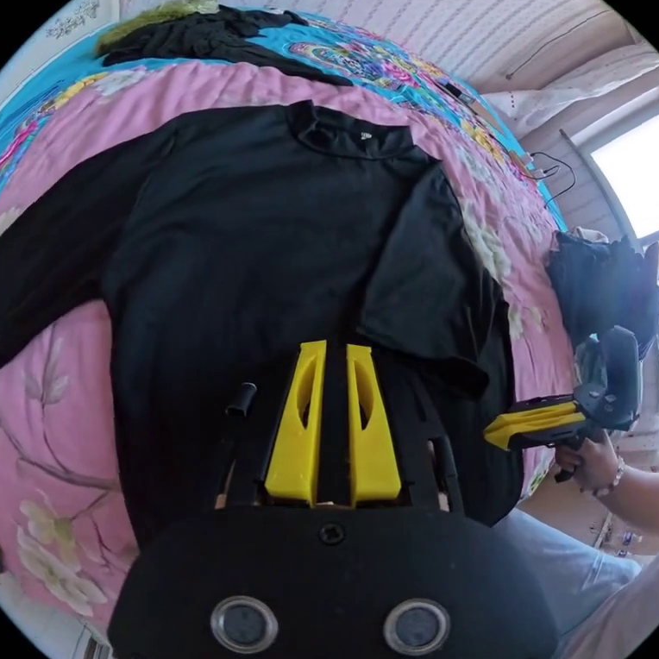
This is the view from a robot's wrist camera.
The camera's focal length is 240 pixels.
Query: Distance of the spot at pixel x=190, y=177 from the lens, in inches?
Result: 7.7 inches
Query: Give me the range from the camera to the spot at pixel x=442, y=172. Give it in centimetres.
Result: 33.9 centimetres
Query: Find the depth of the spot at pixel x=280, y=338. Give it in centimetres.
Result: 20.5 centimetres
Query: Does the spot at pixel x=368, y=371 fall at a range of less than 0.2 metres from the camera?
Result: yep
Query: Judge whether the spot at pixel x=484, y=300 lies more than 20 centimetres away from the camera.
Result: yep
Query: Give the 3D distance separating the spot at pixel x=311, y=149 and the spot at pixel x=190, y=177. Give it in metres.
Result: 0.164 metres
